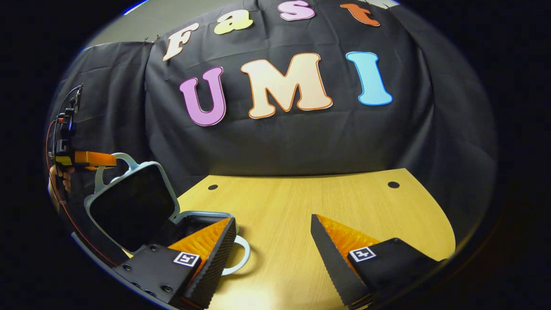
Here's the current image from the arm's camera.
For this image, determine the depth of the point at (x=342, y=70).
52.1 cm
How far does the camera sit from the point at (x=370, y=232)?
32.6 cm
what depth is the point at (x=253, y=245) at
36.5 cm
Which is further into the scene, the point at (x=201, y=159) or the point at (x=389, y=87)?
the point at (x=201, y=159)
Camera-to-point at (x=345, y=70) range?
51.7 cm
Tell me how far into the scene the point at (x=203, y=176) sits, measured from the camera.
86.1 cm
